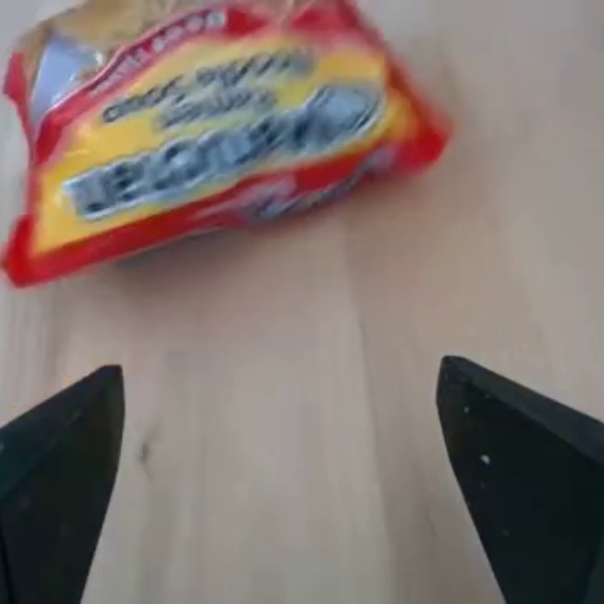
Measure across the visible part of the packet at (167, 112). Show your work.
True size ≈ 11.6 cm
Edge pixels: (29, 151), (388, 51)
Size in pixels = √((388 − 29)² + (151 − 51)²) = 373 px
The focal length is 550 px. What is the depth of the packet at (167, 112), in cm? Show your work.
Distance = focal length × true size / size in pixels = 550 × 11.6 / 373 = 17.1 cm
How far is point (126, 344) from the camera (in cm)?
17.3
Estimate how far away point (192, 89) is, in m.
0.163
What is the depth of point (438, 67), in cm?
19.4
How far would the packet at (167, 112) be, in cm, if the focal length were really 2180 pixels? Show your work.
Distance = focal length × true size / size in pixels = 2180 × 11.6 / 373 = 67.8 cm
